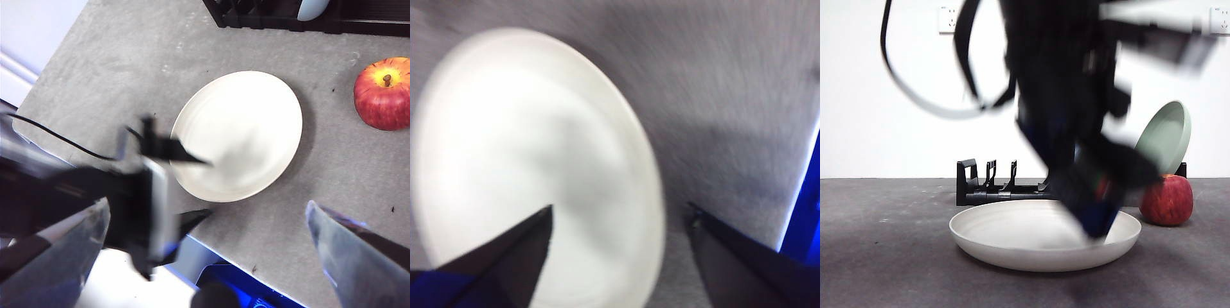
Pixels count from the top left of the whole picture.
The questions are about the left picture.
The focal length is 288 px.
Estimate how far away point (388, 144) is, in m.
0.328
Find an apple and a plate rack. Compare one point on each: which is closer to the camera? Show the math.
Apple: at (384, 94), depth ≈ 28.8 cm
Plate rack: at (275, 16), depth ≈ 44.9 cm
Comparison: 28.8 < 44.9
Closer to the camera: apple
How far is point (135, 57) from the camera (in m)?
0.623
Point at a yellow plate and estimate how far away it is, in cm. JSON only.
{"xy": [244, 129], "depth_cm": 42.6}
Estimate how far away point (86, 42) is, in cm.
75.1
